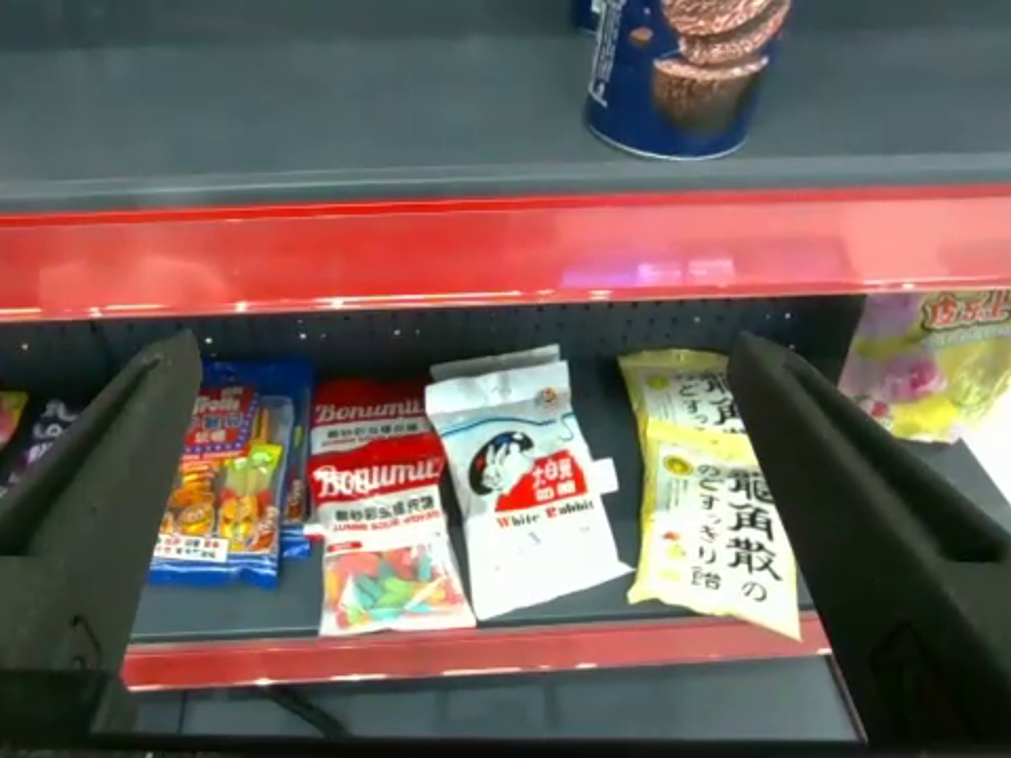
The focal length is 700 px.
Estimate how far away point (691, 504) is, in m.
0.614
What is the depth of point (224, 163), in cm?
27.1
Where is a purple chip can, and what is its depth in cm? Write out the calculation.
Location: (685, 53)
Endpoints: (590, 80), (761, 80)
Size in the image = 761 - 590 = 171 px
Actual size ~ 6.0 cm
Distance = focal length * actual size / size in the image = 700 * 6.0 / 171 = 24.6 cm
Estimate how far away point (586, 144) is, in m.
0.274
